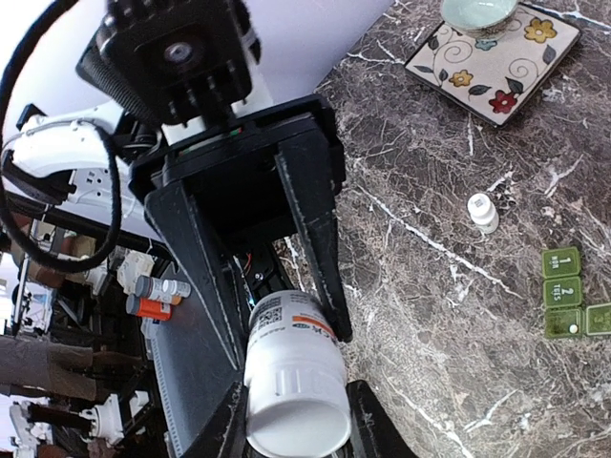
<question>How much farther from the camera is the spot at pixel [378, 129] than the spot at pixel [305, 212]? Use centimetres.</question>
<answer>36.3 cm</answer>
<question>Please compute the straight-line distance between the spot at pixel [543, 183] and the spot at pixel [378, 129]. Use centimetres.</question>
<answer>26.4 cm</answer>
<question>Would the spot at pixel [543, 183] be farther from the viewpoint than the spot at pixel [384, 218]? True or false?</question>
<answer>False</answer>
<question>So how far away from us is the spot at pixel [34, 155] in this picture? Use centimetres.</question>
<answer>27.1 cm</answer>
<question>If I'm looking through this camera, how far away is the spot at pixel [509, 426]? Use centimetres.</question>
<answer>24.5 cm</answer>
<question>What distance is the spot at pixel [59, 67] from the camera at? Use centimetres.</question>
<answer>44.1 cm</answer>
